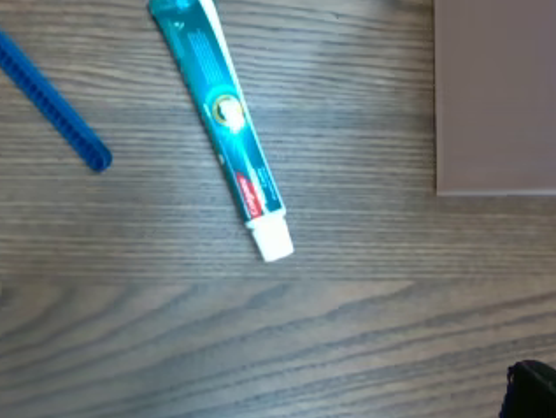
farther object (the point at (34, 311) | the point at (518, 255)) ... The point at (518, 255).
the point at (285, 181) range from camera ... 11.8 inches.
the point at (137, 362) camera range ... 11.3 inches.
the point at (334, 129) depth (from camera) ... 12.0 inches.
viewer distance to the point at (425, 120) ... 12.4 inches.
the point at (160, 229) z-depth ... 11.3 inches.
